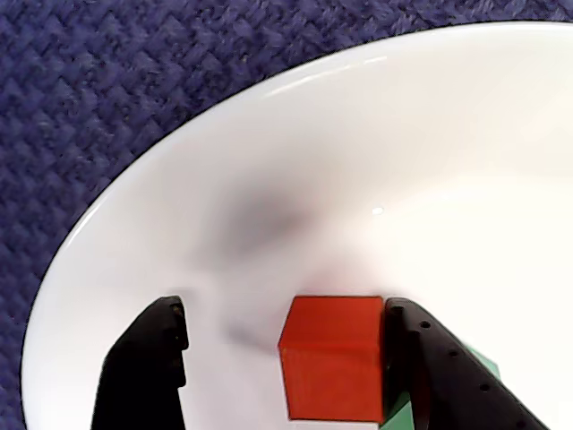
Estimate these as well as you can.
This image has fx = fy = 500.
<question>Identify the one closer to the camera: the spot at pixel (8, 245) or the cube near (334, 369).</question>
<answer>The cube near (334, 369)</answer>
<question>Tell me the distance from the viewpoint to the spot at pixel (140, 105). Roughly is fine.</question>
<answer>Roughly 4 inches</answer>
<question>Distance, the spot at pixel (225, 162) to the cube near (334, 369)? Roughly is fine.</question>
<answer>Roughly 2 inches</answer>
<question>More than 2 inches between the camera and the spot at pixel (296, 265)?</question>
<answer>Yep</answer>
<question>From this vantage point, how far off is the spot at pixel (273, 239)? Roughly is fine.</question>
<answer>Roughly 4 inches</answer>
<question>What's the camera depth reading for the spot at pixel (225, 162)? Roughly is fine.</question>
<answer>Roughly 4 inches</answer>
